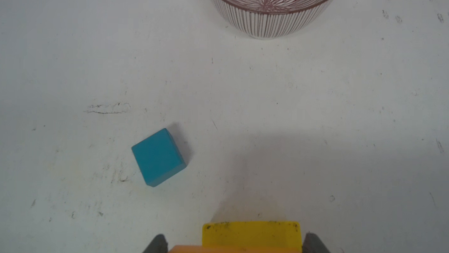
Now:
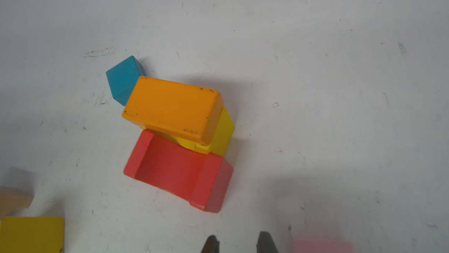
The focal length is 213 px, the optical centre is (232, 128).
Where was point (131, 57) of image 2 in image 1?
[165, 131]
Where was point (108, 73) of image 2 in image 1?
[134, 148]
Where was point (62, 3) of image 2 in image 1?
[46, 30]
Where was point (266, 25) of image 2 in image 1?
[310, 102]
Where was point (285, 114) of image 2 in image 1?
[344, 212]
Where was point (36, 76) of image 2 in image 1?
[18, 132]
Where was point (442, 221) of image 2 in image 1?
out of view
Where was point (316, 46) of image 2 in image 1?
[365, 134]
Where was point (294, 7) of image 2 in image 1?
[337, 85]
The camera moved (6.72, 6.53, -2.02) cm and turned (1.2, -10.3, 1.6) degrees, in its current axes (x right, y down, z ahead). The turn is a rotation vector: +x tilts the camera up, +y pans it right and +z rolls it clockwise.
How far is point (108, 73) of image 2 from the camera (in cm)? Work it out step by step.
Same point in image 1: (134, 148)
Lens distortion: small
Without the rotation = (134, 148) rotated by (-1.2, 10.3, -1.6) degrees = (178, 153)
Disparity in y = 153 - 73 = 80 px
Pixels from centre = 153 - 128 = 25 px
Depth = (focal length * move down - pixels from centre * move ahead) / disparity = (213 * 6.53 - 25 * (-2.02)) / 80 = (1390.89 - (-50.5)) / 80 = 1441.39 / 80 = 18.0 cm
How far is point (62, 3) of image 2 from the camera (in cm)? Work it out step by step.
Same point in image 1: (46, 30)
Lens distortion: small, but non-square pixels can throw off triangulation
Depth by eye: about 27.4 cm
